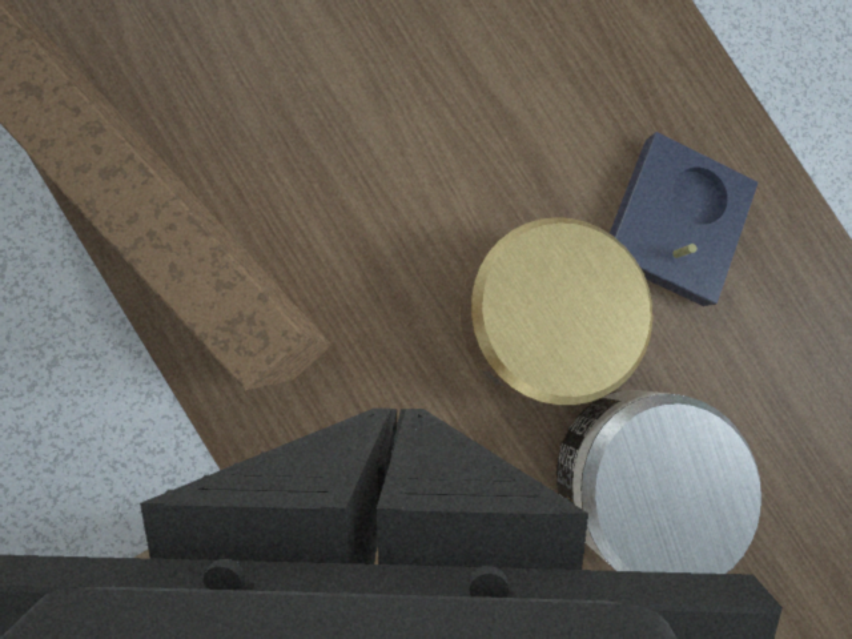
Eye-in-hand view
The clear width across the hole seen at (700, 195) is 3.2 centimetres.
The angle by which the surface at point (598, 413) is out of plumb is 0 deg.
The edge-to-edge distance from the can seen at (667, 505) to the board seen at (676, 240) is 5.6 centimetres.
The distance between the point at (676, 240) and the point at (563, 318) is 9.1 centimetres.
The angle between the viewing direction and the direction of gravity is 8 deg.
